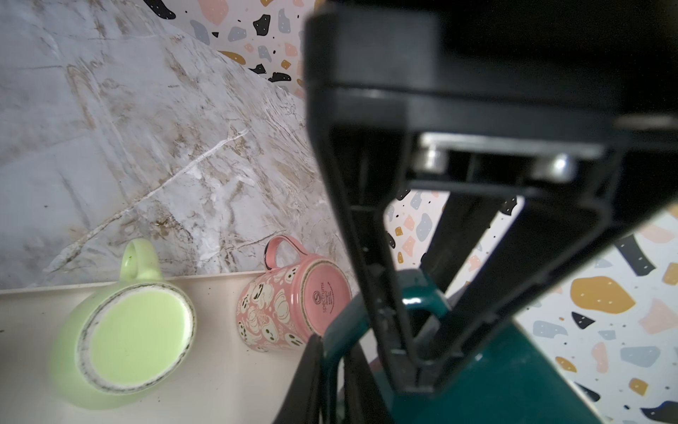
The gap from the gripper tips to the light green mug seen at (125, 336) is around 0.131 m.
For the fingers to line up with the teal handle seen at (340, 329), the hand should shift 0.003 m to the right.
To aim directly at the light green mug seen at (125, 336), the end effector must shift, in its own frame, down.
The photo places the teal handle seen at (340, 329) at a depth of 0.081 m.
